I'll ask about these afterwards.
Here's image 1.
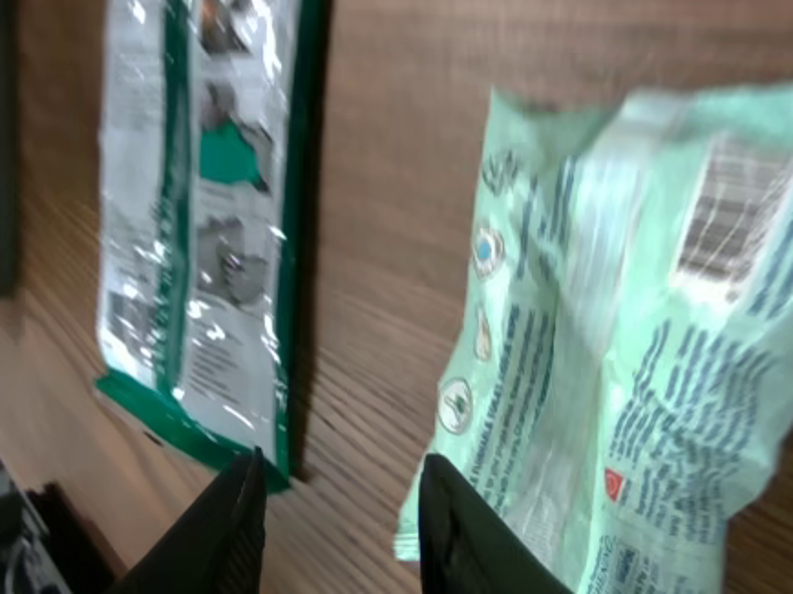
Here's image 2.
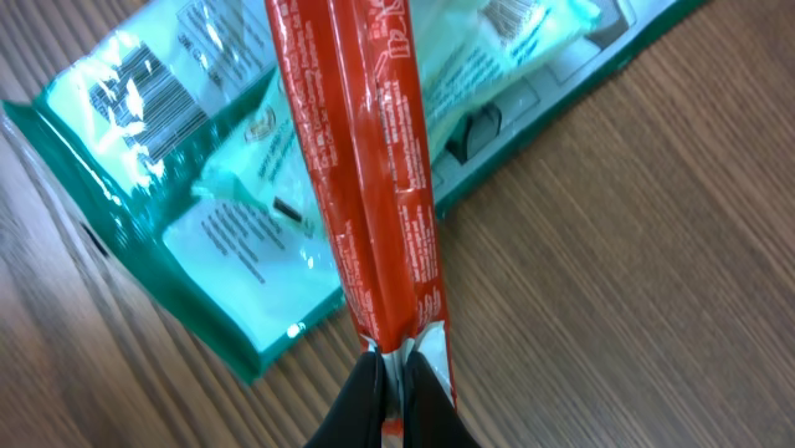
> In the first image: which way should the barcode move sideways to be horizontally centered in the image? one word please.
Left
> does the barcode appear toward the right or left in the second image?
Left
